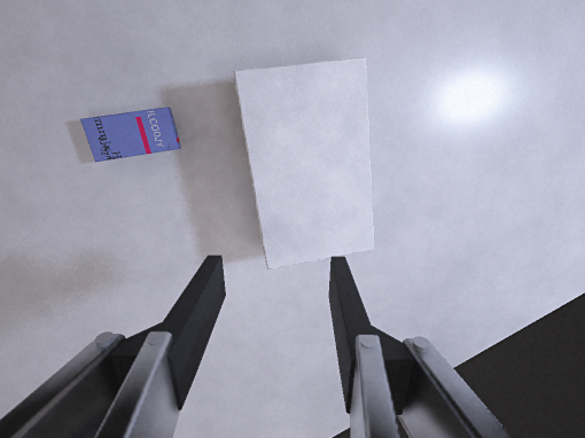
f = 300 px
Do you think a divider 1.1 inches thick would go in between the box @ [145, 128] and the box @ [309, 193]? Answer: yes
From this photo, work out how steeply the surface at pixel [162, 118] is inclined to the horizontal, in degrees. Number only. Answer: 1
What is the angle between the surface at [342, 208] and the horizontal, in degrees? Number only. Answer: 0
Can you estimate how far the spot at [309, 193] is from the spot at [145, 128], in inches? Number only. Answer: 4.7
